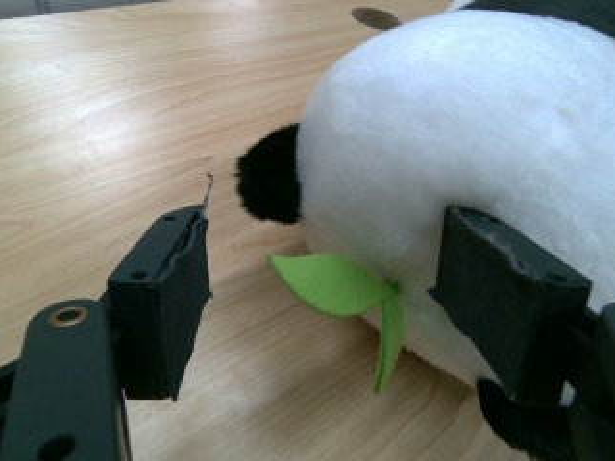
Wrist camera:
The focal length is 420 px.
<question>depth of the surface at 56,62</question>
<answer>I'd say 0.251 m.</answer>
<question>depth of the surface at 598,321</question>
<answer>I'd say 0.070 m.</answer>
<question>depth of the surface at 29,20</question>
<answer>I'd say 0.277 m.</answer>
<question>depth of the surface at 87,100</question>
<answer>I'd say 0.232 m.</answer>
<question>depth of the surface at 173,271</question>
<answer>I'd say 0.074 m.</answer>
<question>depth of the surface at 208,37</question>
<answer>I'd say 0.309 m.</answer>
